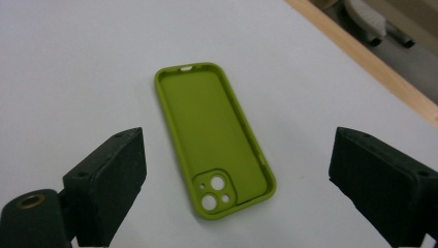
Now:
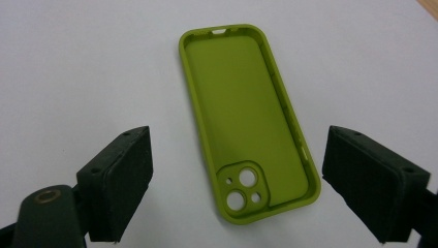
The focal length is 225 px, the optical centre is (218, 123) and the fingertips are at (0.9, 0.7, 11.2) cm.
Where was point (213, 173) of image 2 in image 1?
[189, 181]
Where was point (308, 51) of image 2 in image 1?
[258, 81]
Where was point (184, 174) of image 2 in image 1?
[164, 183]
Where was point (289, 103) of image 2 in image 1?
[247, 122]
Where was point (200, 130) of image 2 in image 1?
[176, 147]
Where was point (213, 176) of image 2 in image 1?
[189, 182]
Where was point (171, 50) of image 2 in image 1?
[148, 84]
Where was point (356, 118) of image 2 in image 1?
[301, 131]
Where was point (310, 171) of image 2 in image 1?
[267, 173]
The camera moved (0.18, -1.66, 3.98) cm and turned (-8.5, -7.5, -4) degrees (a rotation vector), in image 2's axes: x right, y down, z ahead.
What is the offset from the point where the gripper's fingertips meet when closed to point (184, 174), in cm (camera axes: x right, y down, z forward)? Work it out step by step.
Same point in image 1: (164, 183)
Lens distortion: small
Without the rotation = (164, 183) rotated by (8.5, 7.5, 4) degrees = (193, 145)
Shift in y = 145 - 174 = -29 px
Pixels from centre = 145 - 123 = 22 px
Depth = (focal length * move down - pixels from centre * move ahead) / shift = (225 * (-1.66) - 22 * 3.98) / (-29) = (-373.5 - 87.56) / (-29) = -461.06 / (-29) = 15.9 cm
Right of the camera = (x - centre x) * depth / focal length = (184 - 218) * 15.9 / 225 = -2.4 cm
Down from the camera = (y - centre y) * depth / focal length = (174 - 123) * 15.9 / 225 = 3.6 cm
From the fingertips = (right, down, depth) - fingertips = (-2.4, 3.6, 15.9) - (0.9, 0.7, 11.2) = (-3.3, 2.9, 4.7) cm
Is that point where the fingertips would close? no
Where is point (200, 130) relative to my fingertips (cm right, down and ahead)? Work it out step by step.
Same point in image 1: (176, 147)
Lens distortion: small
Without the rotation = (176, 147) rotated by (8.5, 7.5, 4) degrees = (206, 111)
Shift in y = 111 - 130 = -19 px
Pixels from centre = 111 - 123 = -12 px
Depth = (focal length * move down - pixels from centre * move ahead) / shift = (225 * (-1.66) - (-12) * 3.98) / (-19) = (-373.5 - (-47.76)) / (-19) = -325.74 / (-19) = 17.1 cm
Right of the camera = (x - centre x) * depth / focal length = (200 - 218) * 17.1 / 225 = -1.4 cm
Down from the camera = (y - centre y) * depth / focal length = (130 - 123) * 17.1 / 225 = 0.5 cm
From the fingertips = (right, down, depth) - fingertips = (-1.4, 0.5, 17.1) - (0.9, 0.7, 11.2) = (-2.3, -0.2, 5.9) cm
Is that point where the fingertips would close? no
